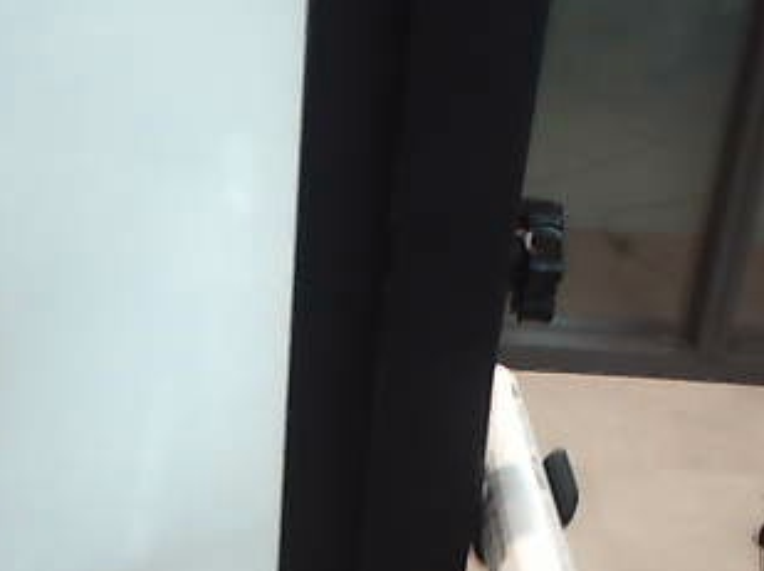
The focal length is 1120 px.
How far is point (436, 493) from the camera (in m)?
0.20
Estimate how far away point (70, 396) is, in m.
0.21
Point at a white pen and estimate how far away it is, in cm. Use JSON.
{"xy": [530, 562], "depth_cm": 18.9}
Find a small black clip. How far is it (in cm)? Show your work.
Position in the image: (540, 260)
Opposite edges: (534, 323), (542, 200)
Size in the image = √((542 − 534)² + (323 − 200)²) = 123 px
True size ≈ 2.2 cm
Depth = focal length × true size ÷ size in the image = 1120 × 2.2 ÷ 123 = 20.0 cm
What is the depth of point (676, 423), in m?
1.90
